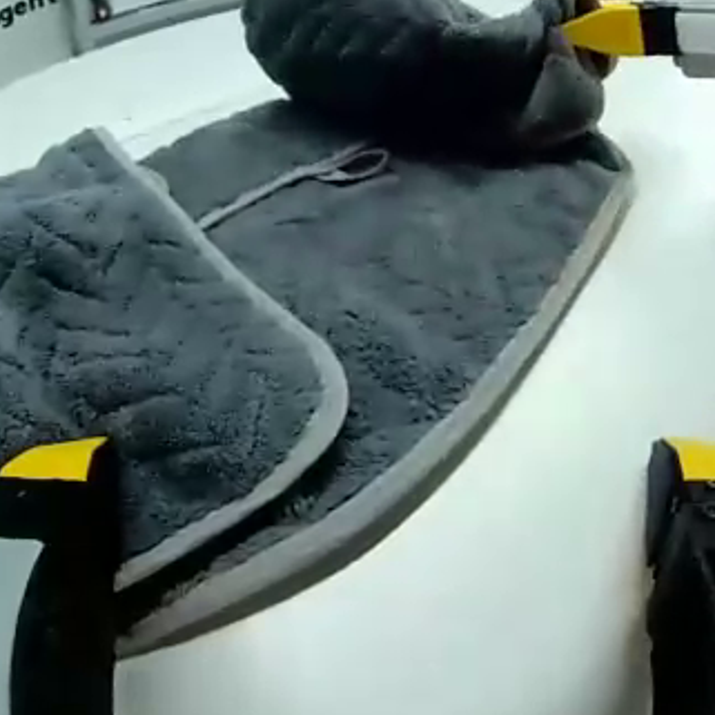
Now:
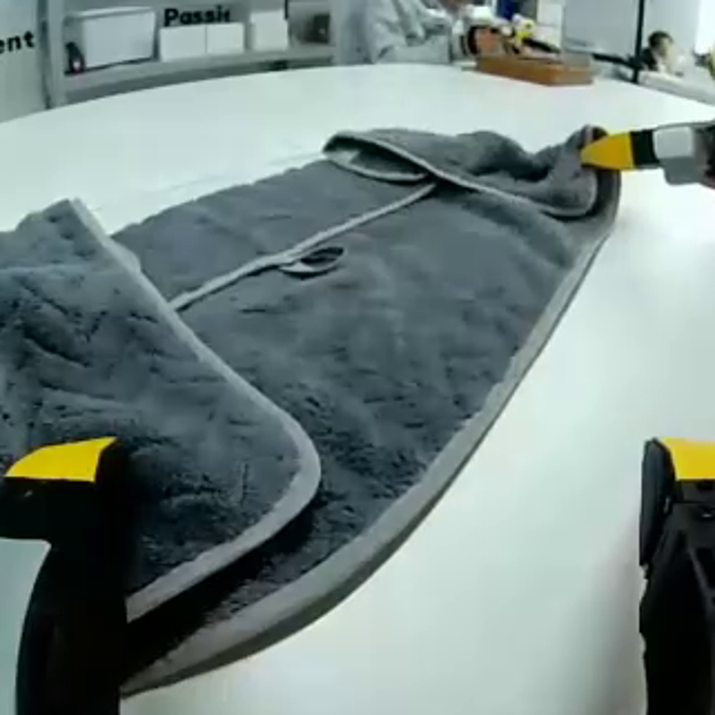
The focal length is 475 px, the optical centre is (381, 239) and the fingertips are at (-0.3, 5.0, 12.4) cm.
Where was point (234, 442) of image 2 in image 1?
[250, 376]
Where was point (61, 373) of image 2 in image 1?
[75, 311]
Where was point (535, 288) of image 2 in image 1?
[591, 188]
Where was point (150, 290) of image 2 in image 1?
[175, 212]
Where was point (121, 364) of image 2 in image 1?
[139, 294]
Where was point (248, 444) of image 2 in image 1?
[265, 377]
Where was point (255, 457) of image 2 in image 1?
[271, 393]
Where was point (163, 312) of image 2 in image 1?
[188, 234]
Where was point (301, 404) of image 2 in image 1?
[339, 317]
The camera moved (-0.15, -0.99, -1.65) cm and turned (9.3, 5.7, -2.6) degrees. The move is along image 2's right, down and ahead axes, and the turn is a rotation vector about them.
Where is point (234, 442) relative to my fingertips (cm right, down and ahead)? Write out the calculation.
Match in image 1: (250, 376)
Lens distortion: too large to triangulate
Depth ≈ 13.7 cm
Right of the camera ≈ -4.7 cm
Down from the camera ≈ 6.5 cm
From the fingertips = (right, down, depth) - fingertips = (-4.7, 6.5, 13.7) - (-0.3, 5.0, 12.4) = (-4.4, 1.5, 1.3) cm
Between the fingers? maybe
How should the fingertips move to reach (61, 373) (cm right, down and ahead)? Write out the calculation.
Match in image 1: (75, 311)
Lens distortion: too large to triangulate
Depth ≈ 13.3 cm
Right of the camera ≈ -11.2 cm
Down from the camera ≈ 4.6 cm
From the fingertips = (right, down, depth) - fingertips = (-11.2, 4.6, 13.3) - (-0.3, 5.0, 12.4) = (-10.9, -0.4, 0.9) cm
Between the fingers? no
